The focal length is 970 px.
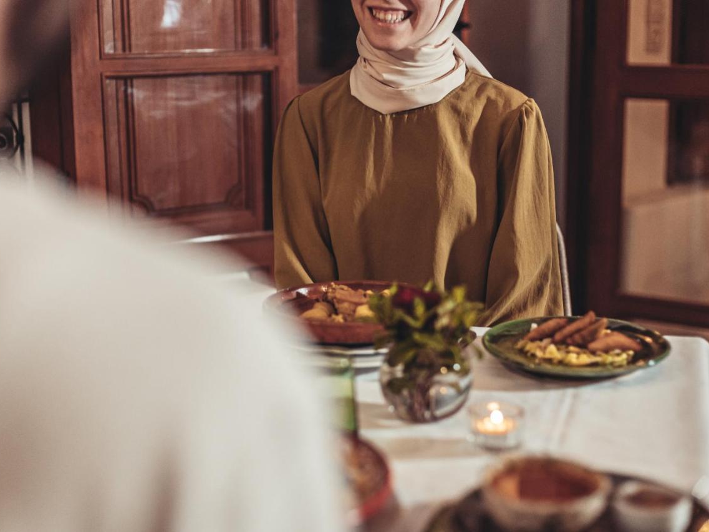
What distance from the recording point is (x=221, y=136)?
112 inches

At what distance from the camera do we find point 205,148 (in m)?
2.81

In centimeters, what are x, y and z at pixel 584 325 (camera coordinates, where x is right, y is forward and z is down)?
(32, 133, 8)

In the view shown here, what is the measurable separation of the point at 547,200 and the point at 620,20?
1.76 metres

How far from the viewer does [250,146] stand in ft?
9.50

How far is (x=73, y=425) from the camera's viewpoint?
0.29 meters

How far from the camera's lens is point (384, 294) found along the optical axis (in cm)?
135

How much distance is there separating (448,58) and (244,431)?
170cm

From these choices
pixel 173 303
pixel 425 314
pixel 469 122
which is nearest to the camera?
pixel 173 303

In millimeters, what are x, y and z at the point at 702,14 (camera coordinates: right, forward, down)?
(1151, 3196, -832)

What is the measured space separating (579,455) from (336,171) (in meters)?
1.00

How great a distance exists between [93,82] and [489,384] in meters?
1.67

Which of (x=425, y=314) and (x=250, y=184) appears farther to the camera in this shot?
(x=250, y=184)

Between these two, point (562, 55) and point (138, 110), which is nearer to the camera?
point (138, 110)

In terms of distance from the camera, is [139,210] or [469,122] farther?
[139,210]

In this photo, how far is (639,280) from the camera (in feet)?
11.4

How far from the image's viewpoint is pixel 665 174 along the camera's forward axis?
338 cm

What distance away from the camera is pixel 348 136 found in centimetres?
191

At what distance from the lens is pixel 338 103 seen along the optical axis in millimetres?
1958

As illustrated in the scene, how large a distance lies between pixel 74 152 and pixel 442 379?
5.59 feet

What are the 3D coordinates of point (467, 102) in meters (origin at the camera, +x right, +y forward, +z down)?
(0.22, 1.87, -0.32)

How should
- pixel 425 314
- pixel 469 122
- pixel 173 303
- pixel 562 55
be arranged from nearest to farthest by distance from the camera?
1. pixel 173 303
2. pixel 425 314
3. pixel 469 122
4. pixel 562 55

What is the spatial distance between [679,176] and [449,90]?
1.75 metres
